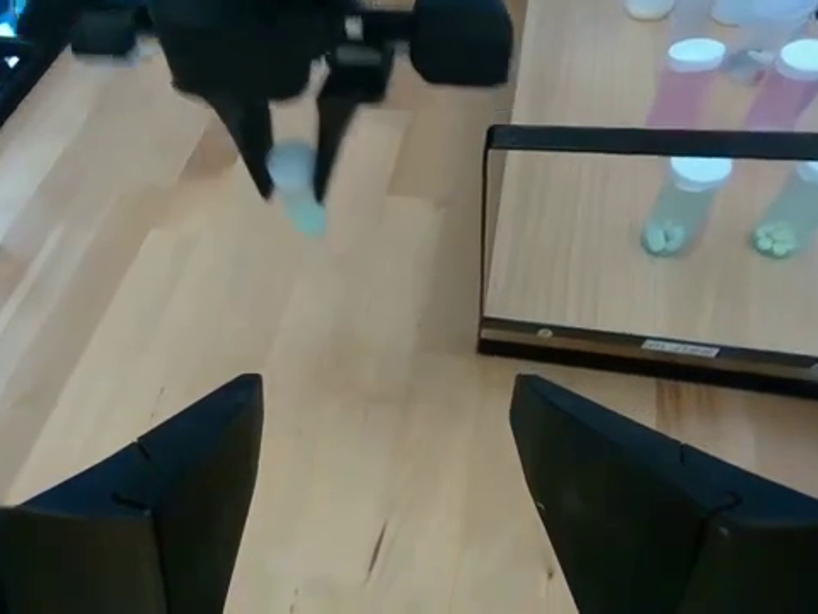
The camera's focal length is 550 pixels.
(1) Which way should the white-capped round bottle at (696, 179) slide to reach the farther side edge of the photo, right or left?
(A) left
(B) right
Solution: (A)
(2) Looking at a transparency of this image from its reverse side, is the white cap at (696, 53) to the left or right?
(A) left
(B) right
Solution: (A)
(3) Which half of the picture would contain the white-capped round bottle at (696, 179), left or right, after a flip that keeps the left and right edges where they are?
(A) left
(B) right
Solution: (B)
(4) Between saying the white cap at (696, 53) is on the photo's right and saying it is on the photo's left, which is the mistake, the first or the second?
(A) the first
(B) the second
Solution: (B)
